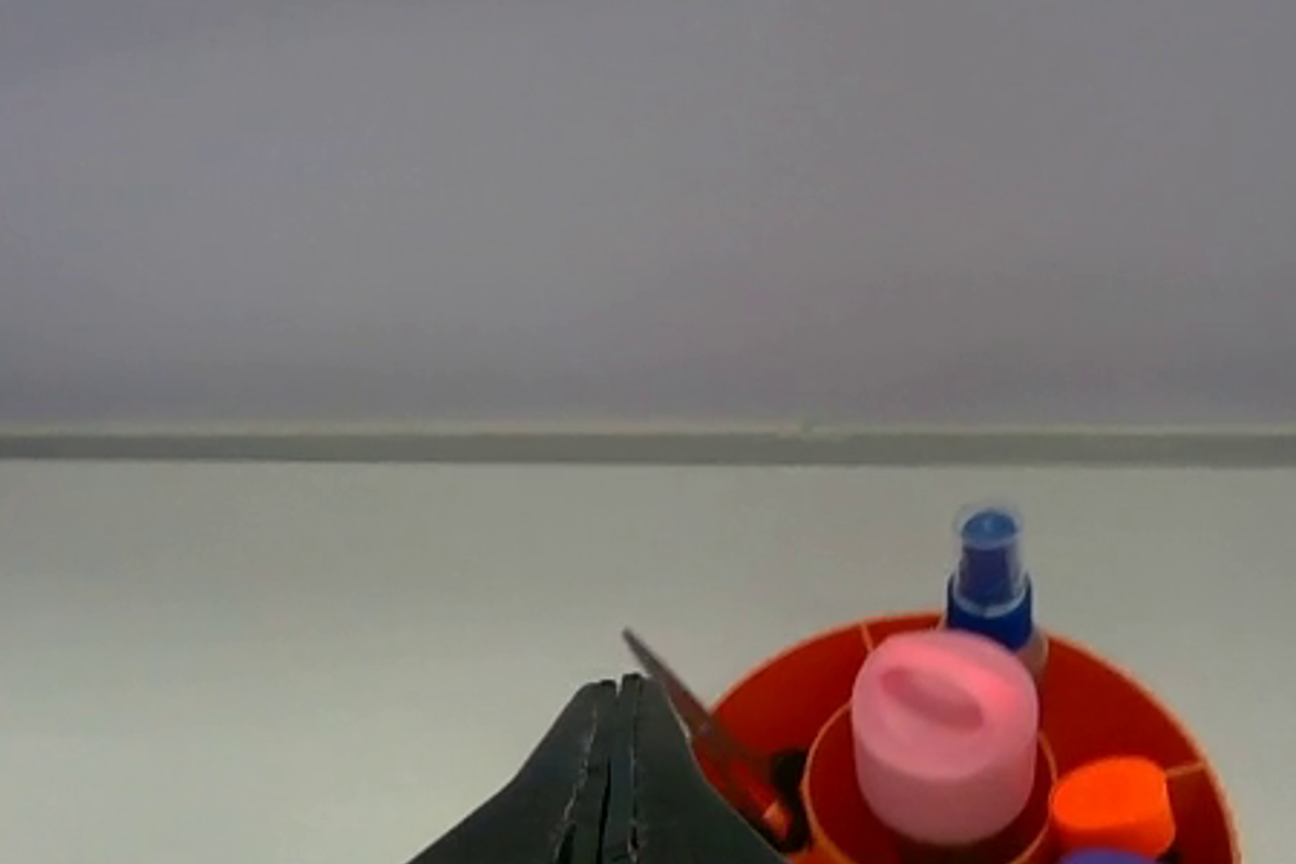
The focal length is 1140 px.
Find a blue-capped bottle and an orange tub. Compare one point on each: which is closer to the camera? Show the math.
Blue-capped bottle: at (992, 594), depth ≈ 28.7 cm
Orange tub: at (787, 704), depth ≈ 34.9 cm
Compare the depths: 28.7 < 34.9
Closer: blue-capped bottle
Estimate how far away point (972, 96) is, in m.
0.45
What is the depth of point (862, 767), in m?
0.26
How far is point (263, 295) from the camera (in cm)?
61.1
